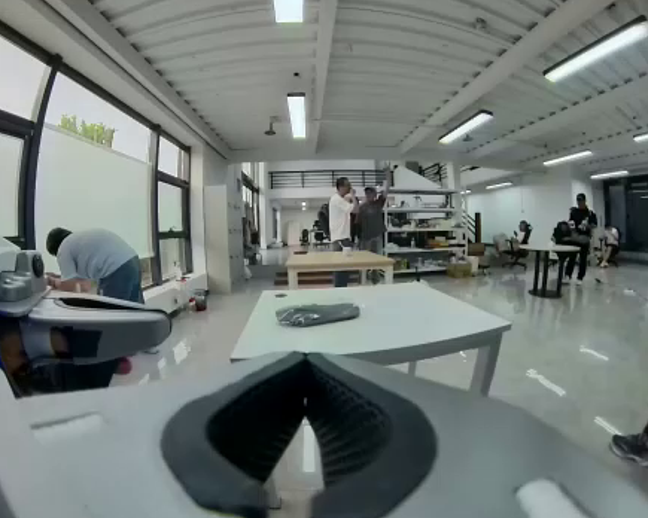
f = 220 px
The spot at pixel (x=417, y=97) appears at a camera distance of 8.6 ft.
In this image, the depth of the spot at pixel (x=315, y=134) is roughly 11.6 ft.
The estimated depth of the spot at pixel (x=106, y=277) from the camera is 3.5 ft.
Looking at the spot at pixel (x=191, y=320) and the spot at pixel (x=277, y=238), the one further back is the spot at pixel (x=277, y=238).
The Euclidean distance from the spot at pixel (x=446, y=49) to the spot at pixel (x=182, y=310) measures 14.6 ft.
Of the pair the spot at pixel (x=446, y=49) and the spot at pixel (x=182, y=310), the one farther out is the spot at pixel (x=182, y=310).
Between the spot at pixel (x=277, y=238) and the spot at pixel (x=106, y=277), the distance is 14.2 ft.
